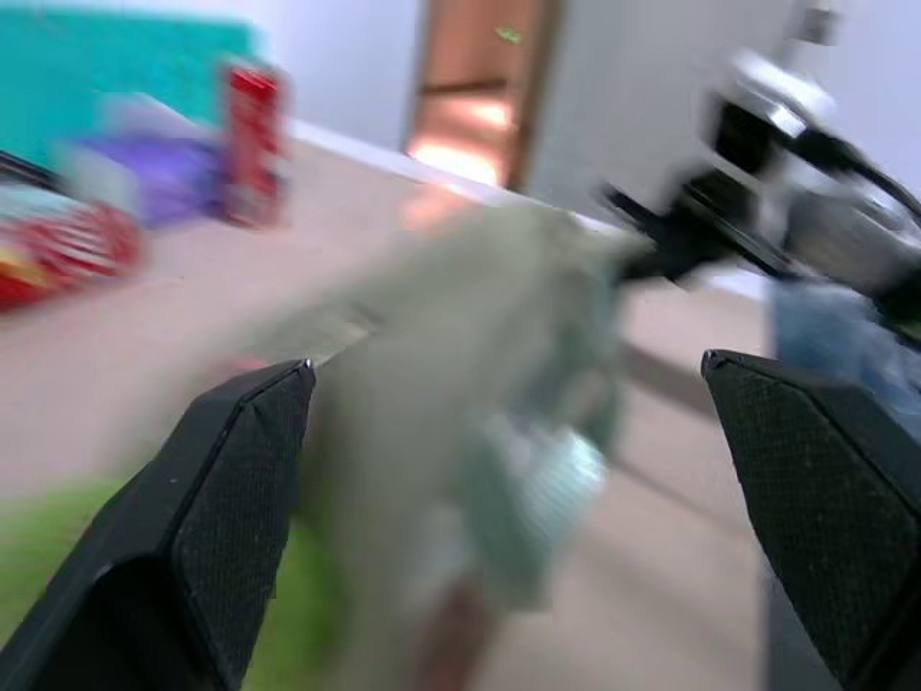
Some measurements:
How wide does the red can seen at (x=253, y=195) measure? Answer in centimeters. about 4.6 cm
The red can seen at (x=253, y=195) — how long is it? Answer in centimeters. about 13.9 cm
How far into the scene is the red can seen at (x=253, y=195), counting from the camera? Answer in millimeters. about 514 mm
